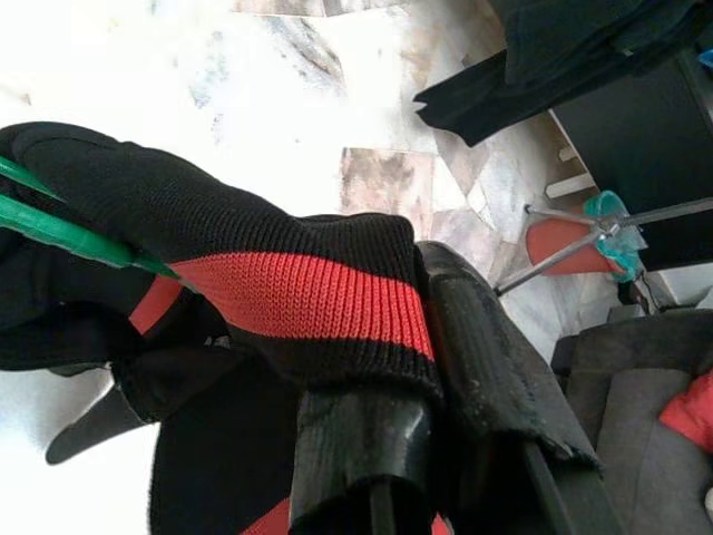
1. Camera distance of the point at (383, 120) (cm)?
Around 118.9 cm.
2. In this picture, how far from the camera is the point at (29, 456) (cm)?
It's roughly 65.0 cm from the lens.
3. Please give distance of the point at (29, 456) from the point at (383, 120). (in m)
That's roughly 1.003 m.
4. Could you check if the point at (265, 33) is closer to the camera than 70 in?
yes
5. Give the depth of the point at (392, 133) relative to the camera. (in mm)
Roughly 1202 mm from the viewpoint.
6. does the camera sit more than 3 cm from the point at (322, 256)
yes
